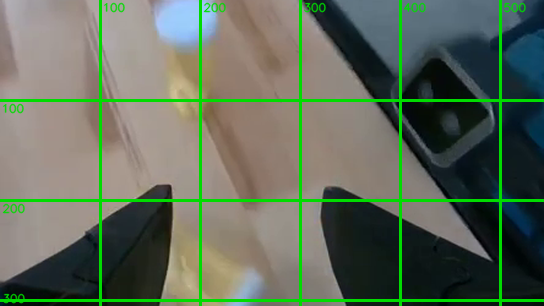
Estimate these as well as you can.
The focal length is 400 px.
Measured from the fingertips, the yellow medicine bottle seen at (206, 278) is 8 cm away.
